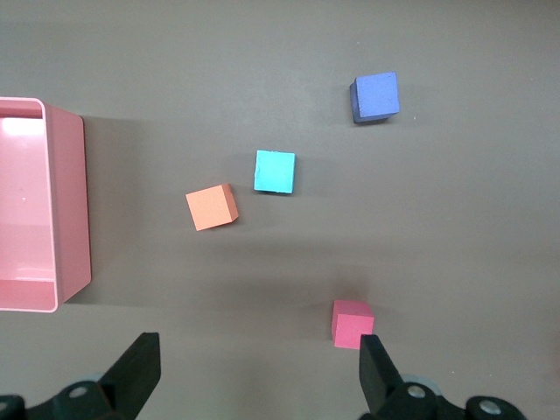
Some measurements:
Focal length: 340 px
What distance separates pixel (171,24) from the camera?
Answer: ~548 mm
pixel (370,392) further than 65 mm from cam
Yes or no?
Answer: Yes
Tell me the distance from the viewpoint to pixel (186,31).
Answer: ~549 mm
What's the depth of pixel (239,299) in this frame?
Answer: ~610 mm
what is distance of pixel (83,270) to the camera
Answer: ~587 mm
